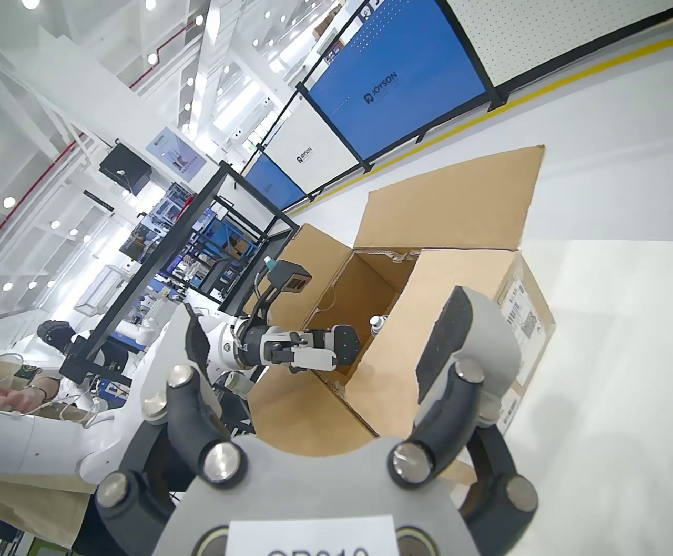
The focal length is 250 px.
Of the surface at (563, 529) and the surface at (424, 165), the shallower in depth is the surface at (563, 529).
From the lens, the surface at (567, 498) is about 22.4 cm away.
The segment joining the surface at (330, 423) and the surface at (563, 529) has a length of 25.2 cm.
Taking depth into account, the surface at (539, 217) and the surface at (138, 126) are 391.7 cm apart.
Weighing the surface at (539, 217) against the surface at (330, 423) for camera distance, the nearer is the surface at (330, 423).
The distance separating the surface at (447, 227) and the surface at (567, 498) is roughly 31.5 cm.
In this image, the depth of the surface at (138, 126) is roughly 284.6 cm.
